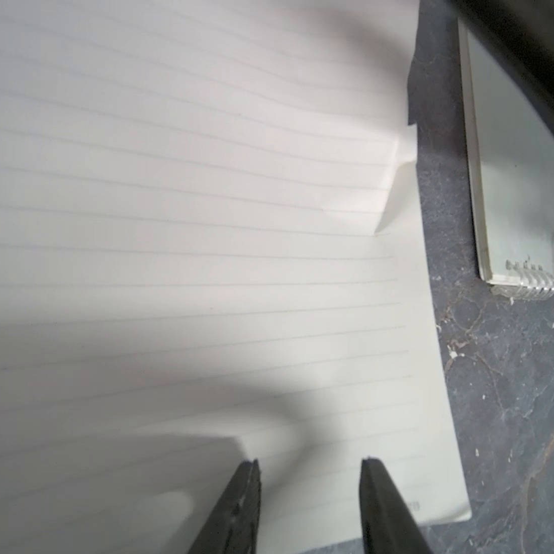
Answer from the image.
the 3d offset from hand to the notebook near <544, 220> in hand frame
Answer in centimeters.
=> right 15.3; up 3.0; forward 14.8
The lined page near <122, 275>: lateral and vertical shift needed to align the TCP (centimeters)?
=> left 4.7; up 5.2
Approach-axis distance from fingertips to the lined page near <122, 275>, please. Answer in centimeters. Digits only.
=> 1.8
